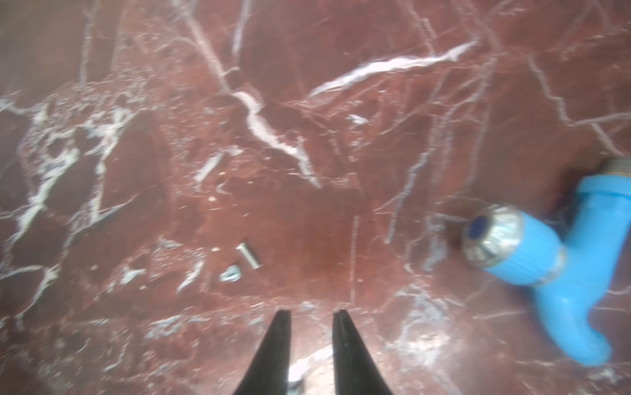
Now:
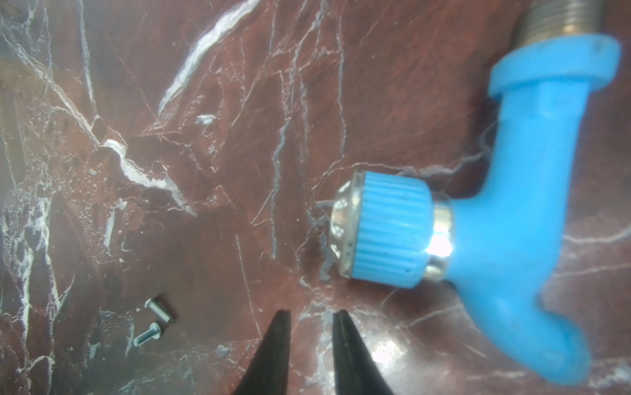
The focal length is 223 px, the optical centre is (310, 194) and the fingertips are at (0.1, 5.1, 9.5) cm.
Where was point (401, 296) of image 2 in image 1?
[483, 297]
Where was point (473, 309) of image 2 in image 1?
[544, 311]
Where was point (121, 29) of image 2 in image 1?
[295, 16]
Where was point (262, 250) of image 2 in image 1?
[378, 234]
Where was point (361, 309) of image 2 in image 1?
[450, 299]
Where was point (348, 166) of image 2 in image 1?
[469, 198]
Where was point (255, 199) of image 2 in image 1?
[383, 194]
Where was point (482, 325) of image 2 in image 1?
[550, 322]
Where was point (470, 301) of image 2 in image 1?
[544, 305]
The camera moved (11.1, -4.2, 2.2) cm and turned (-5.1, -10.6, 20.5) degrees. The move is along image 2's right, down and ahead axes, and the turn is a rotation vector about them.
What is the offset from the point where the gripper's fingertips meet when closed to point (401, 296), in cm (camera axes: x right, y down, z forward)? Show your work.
Same point in image 1: (483, 297)
Lens distortion: small
Without the rotation = (483, 297) rotated by (5.1, 10.6, -20.5) degrees = (583, 207)
Parallax in x = 583 - 401 = 182 px
Pixels from centre = 583 - 310 = 273 px
Depth = (focal length * move right - pixels from centre * move ahead) / parallax = (223 * 11.1 - 273 * 2.2) / 182 = (2475.3 - 600.6) / 182 = 1874.7 / 182 = 10.3 cm
Right of the camera ~ 4.2 cm
Down from the camera ~ 4.4 cm
From the fingertips = (right, down, depth) - fingertips = (4.2, 4.4, 10.3) - (0.1, 5.1, 9.5) = (4.1, -0.7, 0.8) cm
Between the fingers? maybe
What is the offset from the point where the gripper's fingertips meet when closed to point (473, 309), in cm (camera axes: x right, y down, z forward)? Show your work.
Same point in image 1: (544, 311)
Lens distortion: small
Without the rotation = (544, 311) rotated by (5.1, 10.6, -20.5) degrees = (676, 198)
Parallax in x = 676 - 473 = 203 px
Pixels from centre = 676 - 310 = 366 px
Depth = (focal length * move right - pixels from centre * move ahead) / parallax = (223 * 11.1 - 366 * 2.2) / 203 = (2475.3 - 805.2) / 203 = 1670.1 / 203 = 8.2 cm
Right of the camera ~ 6.0 cm
Down from the camera ~ 4.0 cm
From the fingertips = (right, down, depth) - fingertips = (6.0, 4.0, 8.2) - (0.1, 5.1, 9.5) = (5.9, -1.1, -1.3) cm
Between the fingers? no
